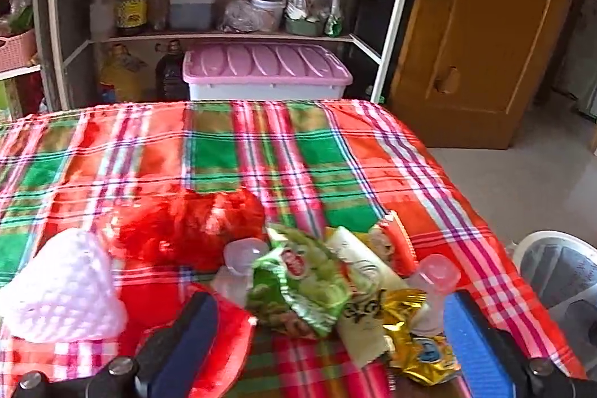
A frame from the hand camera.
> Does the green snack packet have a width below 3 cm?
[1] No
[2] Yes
[1] No
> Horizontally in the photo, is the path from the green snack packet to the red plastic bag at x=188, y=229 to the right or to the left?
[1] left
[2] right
[1] left
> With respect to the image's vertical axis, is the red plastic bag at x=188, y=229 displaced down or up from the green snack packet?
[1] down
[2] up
[2] up
